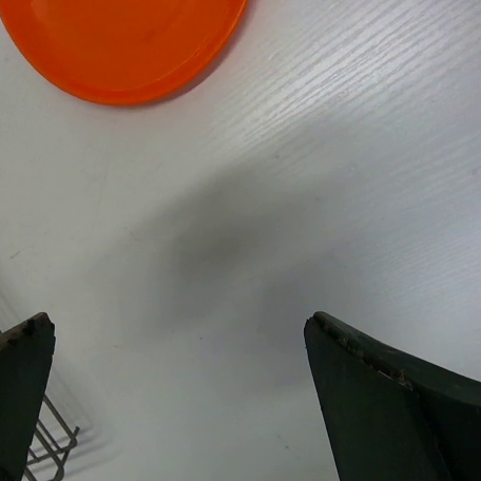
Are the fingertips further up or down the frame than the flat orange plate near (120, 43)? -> Down.
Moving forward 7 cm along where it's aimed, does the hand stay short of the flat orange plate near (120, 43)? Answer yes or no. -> Yes.
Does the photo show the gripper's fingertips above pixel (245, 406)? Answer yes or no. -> Yes.
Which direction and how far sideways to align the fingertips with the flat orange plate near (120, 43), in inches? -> Left: 1.2 in.
